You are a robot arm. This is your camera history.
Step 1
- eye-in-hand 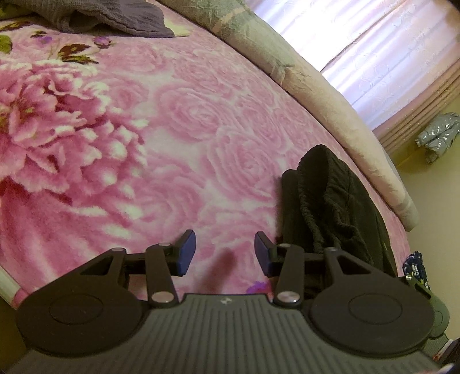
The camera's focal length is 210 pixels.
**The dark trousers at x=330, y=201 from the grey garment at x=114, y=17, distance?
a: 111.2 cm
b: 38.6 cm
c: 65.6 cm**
b: 38.6 cm

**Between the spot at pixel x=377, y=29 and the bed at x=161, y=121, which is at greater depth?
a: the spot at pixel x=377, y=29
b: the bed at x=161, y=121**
a: the spot at pixel x=377, y=29

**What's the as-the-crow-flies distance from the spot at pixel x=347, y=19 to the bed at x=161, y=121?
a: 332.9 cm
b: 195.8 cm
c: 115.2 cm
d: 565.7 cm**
b: 195.8 cm

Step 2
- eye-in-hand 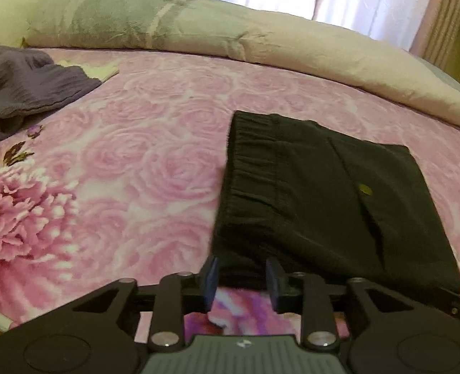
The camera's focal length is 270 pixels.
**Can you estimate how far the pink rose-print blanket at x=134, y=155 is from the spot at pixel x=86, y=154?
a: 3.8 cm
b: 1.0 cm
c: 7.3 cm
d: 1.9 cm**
c: 7.3 cm

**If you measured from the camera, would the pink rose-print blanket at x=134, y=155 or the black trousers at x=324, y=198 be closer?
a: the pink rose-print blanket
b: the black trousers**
b: the black trousers

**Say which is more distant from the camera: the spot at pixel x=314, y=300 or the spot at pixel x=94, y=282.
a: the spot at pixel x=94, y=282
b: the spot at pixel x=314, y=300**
a: the spot at pixel x=94, y=282

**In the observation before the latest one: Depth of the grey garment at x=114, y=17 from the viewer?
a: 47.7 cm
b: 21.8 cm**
b: 21.8 cm

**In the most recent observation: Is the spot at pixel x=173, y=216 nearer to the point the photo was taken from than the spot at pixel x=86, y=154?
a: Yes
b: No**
a: Yes

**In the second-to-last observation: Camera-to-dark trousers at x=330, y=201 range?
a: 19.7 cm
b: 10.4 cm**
a: 19.7 cm

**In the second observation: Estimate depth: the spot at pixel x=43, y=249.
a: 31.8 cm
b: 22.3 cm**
b: 22.3 cm

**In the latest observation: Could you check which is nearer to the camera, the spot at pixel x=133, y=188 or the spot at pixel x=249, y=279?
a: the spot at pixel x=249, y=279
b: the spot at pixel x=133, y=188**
a: the spot at pixel x=249, y=279

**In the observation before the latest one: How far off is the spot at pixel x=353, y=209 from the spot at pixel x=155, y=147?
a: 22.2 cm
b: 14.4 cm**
a: 22.2 cm

